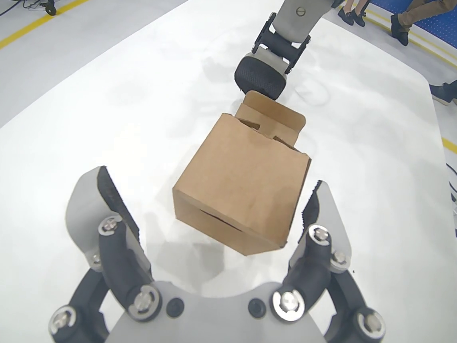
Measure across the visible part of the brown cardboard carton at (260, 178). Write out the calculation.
Physical span ≈ 7.9 cm
Edges: (200, 146), (298, 198)
Apparent span = √((298 - 200)² + (198 - 146)²) = 111 px
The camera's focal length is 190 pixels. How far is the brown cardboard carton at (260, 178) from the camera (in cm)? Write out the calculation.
Distance = focal length · physical span / apparent span = 190 · 7.9 / 111 = 13.5 cm
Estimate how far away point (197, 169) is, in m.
0.132
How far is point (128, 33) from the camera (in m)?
1.325
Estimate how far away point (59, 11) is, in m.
1.375
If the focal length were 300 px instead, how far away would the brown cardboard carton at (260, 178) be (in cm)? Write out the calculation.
Distance = focal length · physical span / apparent span = 300 · 7.9 / 111 = 21.4 cm
